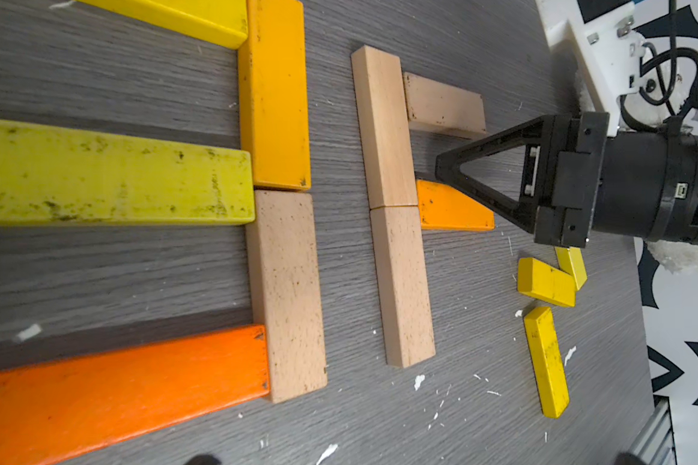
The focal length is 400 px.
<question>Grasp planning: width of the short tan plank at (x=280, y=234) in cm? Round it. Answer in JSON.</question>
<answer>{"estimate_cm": 3}</answer>
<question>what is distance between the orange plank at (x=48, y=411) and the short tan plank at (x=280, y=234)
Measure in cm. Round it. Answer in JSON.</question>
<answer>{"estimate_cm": 10}</answer>
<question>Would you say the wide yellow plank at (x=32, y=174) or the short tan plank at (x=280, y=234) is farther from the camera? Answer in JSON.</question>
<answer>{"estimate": "short tan plank"}</answer>
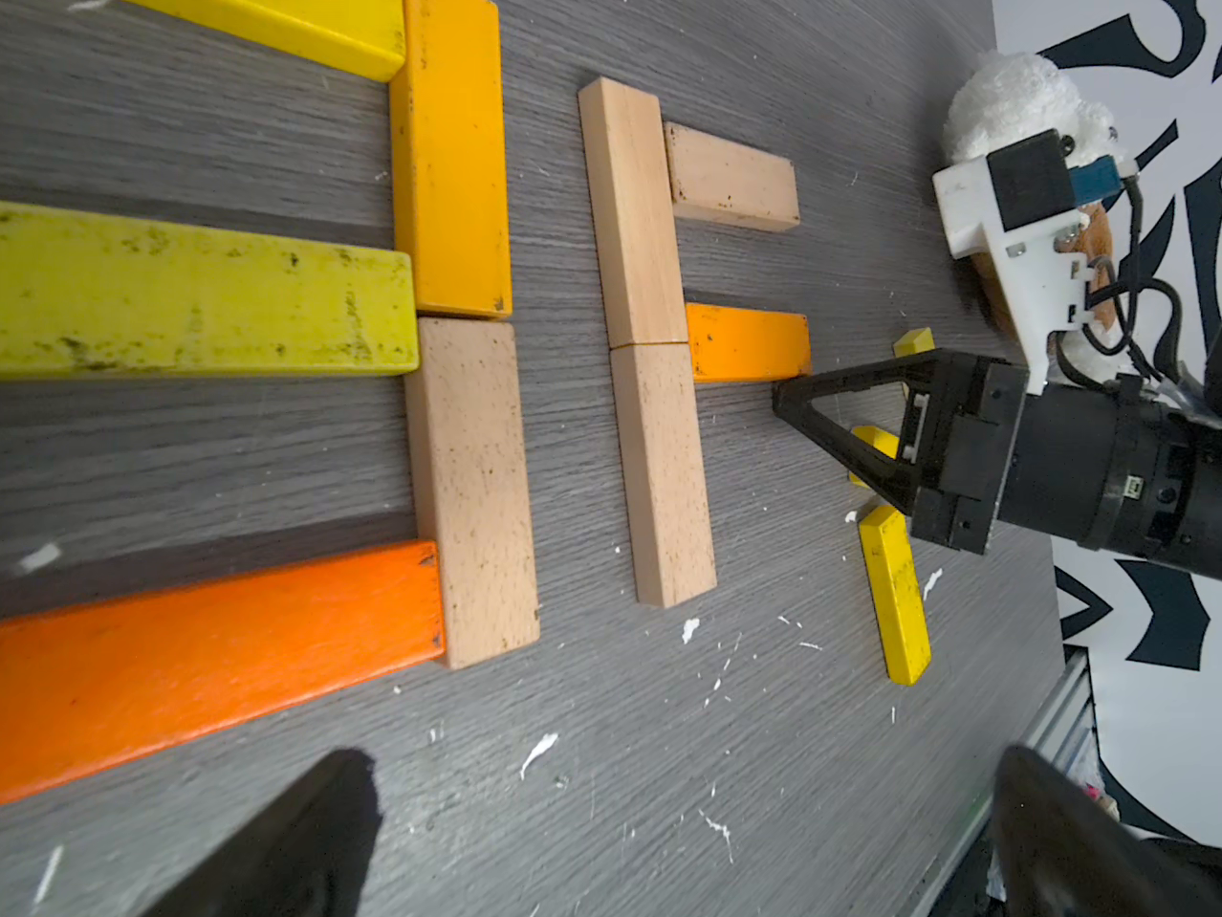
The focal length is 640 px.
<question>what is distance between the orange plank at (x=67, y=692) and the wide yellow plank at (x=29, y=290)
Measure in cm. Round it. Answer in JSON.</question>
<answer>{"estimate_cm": 7}</answer>
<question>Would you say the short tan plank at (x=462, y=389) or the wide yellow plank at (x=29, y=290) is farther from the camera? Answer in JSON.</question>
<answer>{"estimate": "short tan plank"}</answer>
